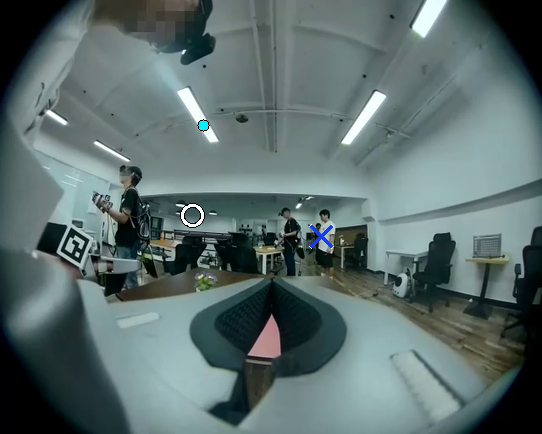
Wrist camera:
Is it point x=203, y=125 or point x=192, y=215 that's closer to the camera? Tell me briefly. Looks like point x=203, y=125.
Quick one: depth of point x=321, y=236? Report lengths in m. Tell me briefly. Estimated at 2.58 meters.
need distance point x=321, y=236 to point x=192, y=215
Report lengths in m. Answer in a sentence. It's about 4.94 meters.
